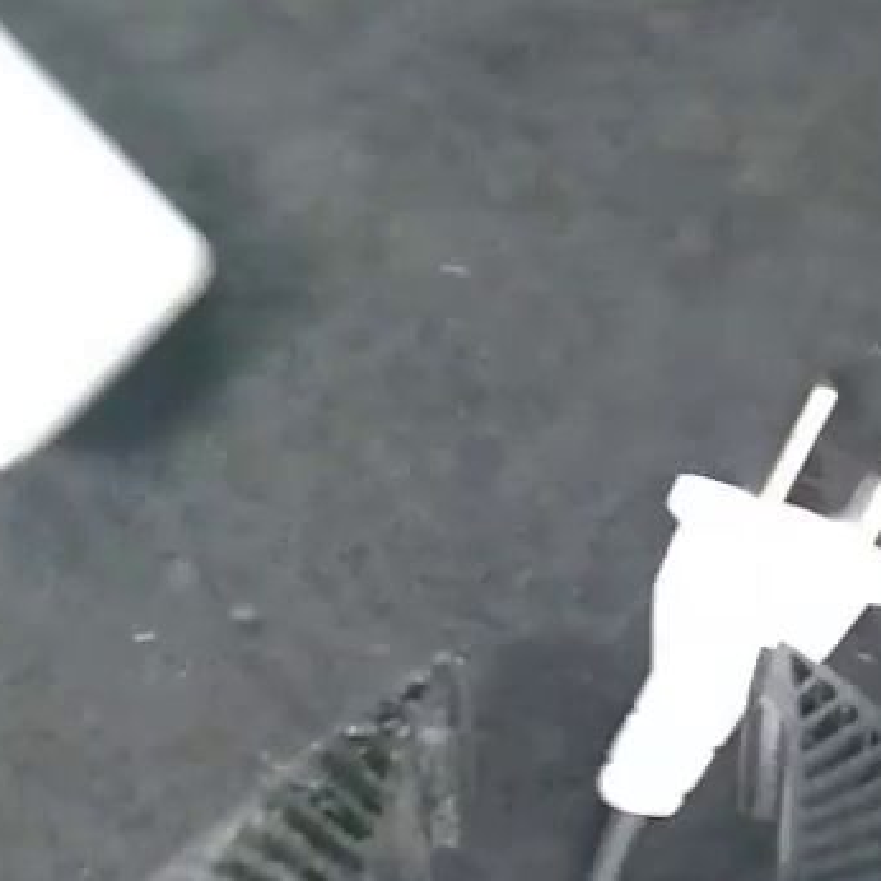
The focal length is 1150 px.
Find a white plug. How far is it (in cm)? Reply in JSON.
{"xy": [760, 574], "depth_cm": 12.3}
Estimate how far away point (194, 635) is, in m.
0.122
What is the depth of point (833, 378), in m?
0.119
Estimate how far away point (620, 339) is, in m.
0.116
